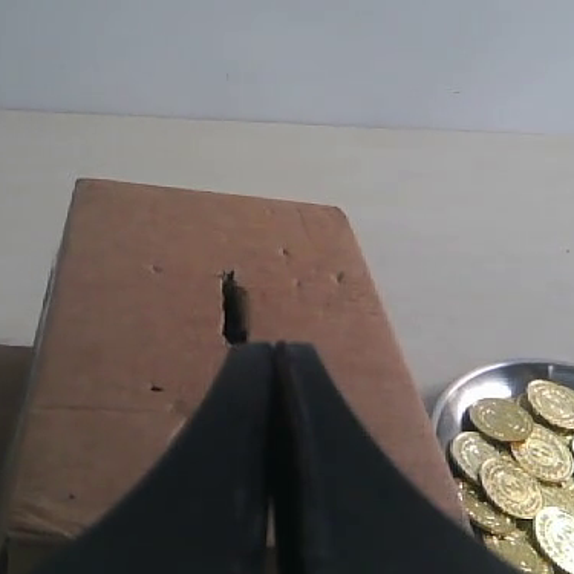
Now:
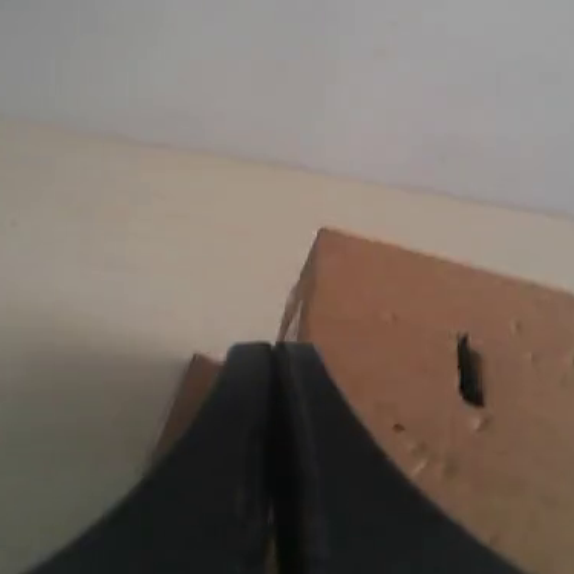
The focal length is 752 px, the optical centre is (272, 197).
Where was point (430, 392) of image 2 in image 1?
[193, 342]
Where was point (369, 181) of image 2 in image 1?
[156, 114]
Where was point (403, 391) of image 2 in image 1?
[163, 346]
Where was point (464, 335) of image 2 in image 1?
[230, 273]
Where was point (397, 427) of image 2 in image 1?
[154, 389]
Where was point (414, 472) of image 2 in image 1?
[171, 433]
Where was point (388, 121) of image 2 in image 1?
[164, 49]
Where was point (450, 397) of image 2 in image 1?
[213, 343]
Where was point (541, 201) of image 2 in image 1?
[327, 114]
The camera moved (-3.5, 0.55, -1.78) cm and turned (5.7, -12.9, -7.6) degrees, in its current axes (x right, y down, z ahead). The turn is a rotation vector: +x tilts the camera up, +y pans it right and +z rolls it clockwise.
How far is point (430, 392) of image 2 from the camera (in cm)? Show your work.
Same point in image 1: (193, 342)
Lens distortion: small
With the camera's turn undone = (193, 342) rotated by (-5.7, 12.9, 7.6) degrees = (339, 421)
Shift in x = 339 − 430 = -91 px
Pixels from centre = 339 − 272 = 67 px
Depth = (focal length × move right − pixels from centre × move ahead) ÷ shift = (752 × (-3.5) − 67 × (-1.78)) ÷ (-91) = (-2632 − (-119.26)) ÷ (-91) = -2512.74 ÷ (-91) = 27.6 cm
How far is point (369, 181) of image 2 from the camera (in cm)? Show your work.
Same point in image 1: (156, 114)
Lens distortion: small
With the camera's turn undone = (156, 114) rotated by (-5.7, 12.9, 7.6) degrees = (333, 186)
Shift in x = 333 − 369 = -36 px
Pixels from centre = 333 − 272 = 61 px
Depth = (focal length × move right − pixels from centre × move ahead) ÷ shift = (752 × (-3.5) − 61 × (-1.78)) ÷ (-36) = (-2632 − (-108.58)) ÷ (-36) = -2523.42 ÷ (-36) = 70.1 cm
